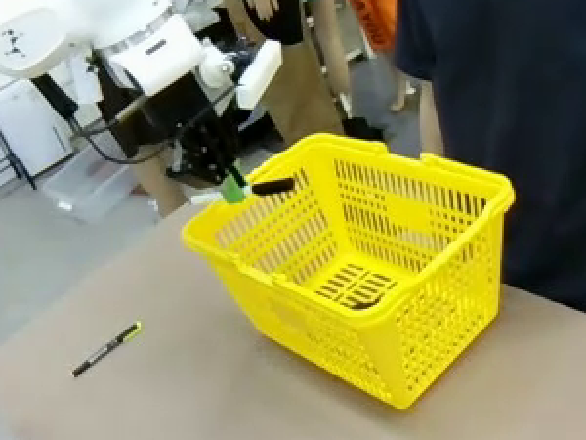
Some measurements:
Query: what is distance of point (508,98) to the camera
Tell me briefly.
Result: The photo places point (508,98) at a depth of 88.0 cm.
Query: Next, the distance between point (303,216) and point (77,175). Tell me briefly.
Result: The Euclidean distance from point (303,216) to point (77,175) measures 325.3 cm.
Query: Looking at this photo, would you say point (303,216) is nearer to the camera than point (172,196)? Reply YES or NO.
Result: YES
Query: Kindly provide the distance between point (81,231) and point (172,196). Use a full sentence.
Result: Measured in 3D, the distance from point (81,231) to point (172,196) is 83.2 cm.
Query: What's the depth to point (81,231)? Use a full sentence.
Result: The estimated depth of point (81,231) from the camera is 348.9 cm.
